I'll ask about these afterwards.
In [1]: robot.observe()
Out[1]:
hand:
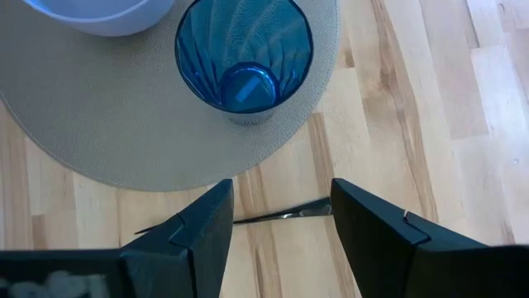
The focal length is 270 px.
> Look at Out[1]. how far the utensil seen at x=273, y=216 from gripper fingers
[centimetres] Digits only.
16.9
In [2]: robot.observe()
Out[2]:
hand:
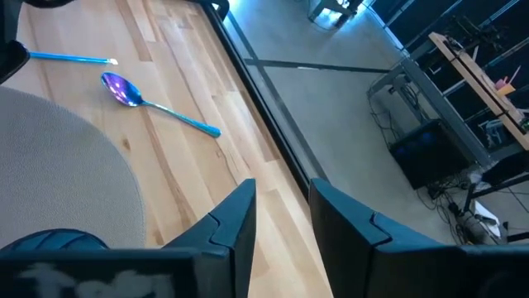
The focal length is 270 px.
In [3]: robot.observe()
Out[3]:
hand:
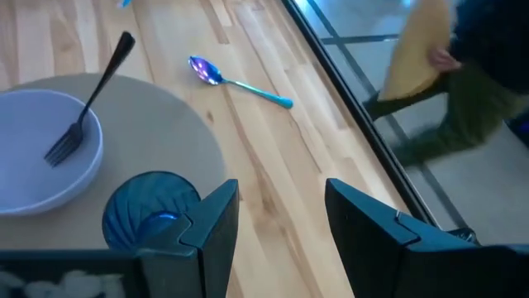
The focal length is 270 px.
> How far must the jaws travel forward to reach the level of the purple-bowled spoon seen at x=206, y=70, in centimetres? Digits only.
39.4
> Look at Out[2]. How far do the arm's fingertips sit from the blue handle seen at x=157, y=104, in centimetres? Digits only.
39.7
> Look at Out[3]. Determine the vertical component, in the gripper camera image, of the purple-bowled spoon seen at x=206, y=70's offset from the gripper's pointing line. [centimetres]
1.4 up
